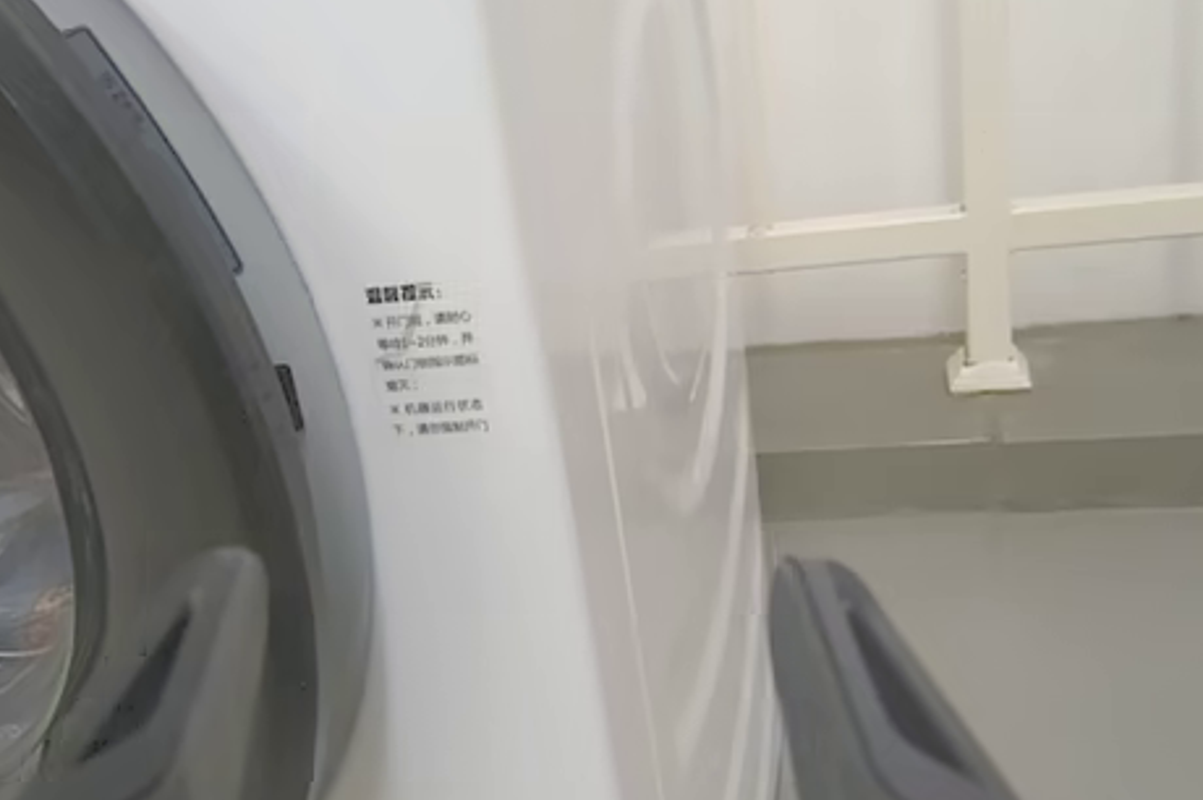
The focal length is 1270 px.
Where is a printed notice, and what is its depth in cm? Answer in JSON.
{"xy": [417, 322], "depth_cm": 35.1}
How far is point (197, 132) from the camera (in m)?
0.34
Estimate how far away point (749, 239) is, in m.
1.09
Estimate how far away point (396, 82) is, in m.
0.33
